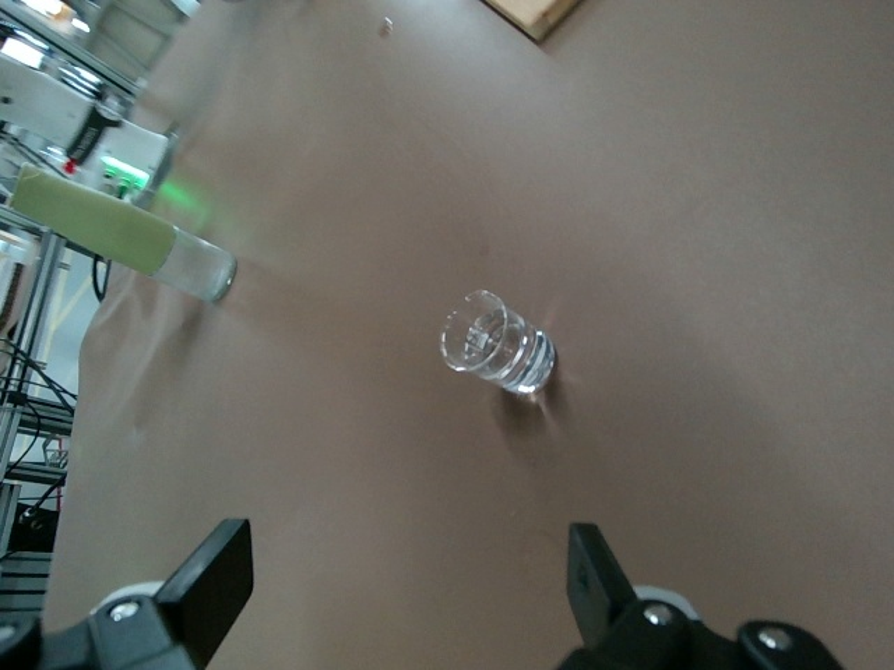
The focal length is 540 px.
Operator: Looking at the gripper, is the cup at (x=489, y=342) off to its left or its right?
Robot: I'm going with right.
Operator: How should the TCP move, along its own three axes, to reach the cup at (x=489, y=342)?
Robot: You'd move 3.7 cm to the right, 3.6 cm up and 17.9 cm forward.
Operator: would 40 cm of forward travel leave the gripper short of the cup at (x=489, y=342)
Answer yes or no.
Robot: No.
